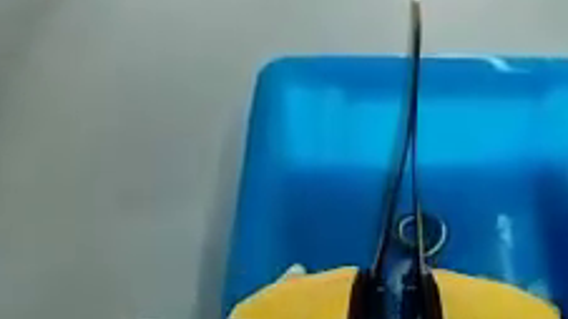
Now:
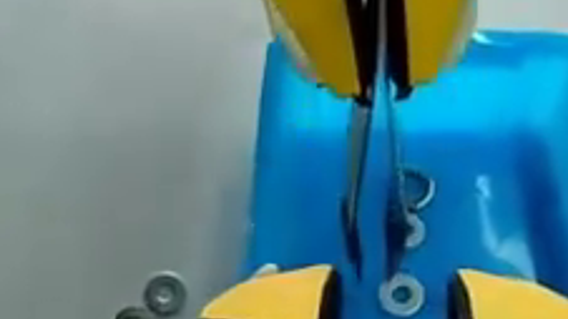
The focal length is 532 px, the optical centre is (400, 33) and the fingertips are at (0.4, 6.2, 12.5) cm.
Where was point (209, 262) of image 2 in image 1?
[195, 310]
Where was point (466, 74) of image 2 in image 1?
[483, 105]
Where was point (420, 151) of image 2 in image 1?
[435, 191]
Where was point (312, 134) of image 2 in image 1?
[314, 165]
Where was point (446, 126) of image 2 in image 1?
[463, 163]
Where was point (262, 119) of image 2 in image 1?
[252, 151]
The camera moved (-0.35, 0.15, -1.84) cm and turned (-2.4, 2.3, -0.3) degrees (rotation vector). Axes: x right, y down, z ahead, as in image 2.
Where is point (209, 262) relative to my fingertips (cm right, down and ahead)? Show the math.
In image 1: (195, 310)
Lens distortion: too large to triangulate
Depth by eye ≈ 17.0 cm
Right of the camera ≈ -6.9 cm
Down from the camera ≈ 8.3 cm
From the fingertips = (right, down, depth) − fingertips = (-6.9, 8.3, 17.0) − (0.4, 6.2, 12.5) = (-7.3, 2.1, 4.5) cm
Is that point where the fingertips would close? no
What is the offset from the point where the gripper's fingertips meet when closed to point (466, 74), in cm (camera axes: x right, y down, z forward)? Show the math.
In image 1: (483, 105)
Lens distortion: small
With the camera's turn undone = (483, 105) rotated by (2.4, -2.3, 0.3) degrees = (461, 82)
Shift in y = 82 − 74 = 8 px, too small to triangulate
Depth by eye ≈ 20.3 cm
Right of the camera = (x − centre x) × depth ÷ focal length = (466 − 400) × 20.3 ÷ 532 = 2.5 cm
Down from the camera = (y − centre y) × depth ÷ focal length = (74 − 33) × 20.3 ÷ 532 = 1.6 cm
From the fingertips = (right, down, depth) − fingertips = (2.5, 1.6, 20.3) − (0.4, 6.2, 12.5) = (2.1, -4.6, 7.8) cm
Is that point where the fingertips would close? no
